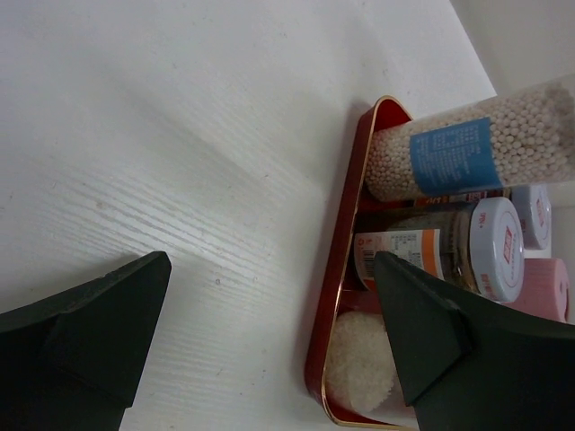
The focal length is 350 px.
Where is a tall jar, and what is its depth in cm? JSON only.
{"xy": [501, 141], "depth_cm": 20.1}
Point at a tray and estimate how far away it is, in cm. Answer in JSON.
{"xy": [358, 197], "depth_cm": 23.7}
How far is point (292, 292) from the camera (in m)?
0.217
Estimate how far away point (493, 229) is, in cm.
18.8
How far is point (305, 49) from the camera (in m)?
0.245
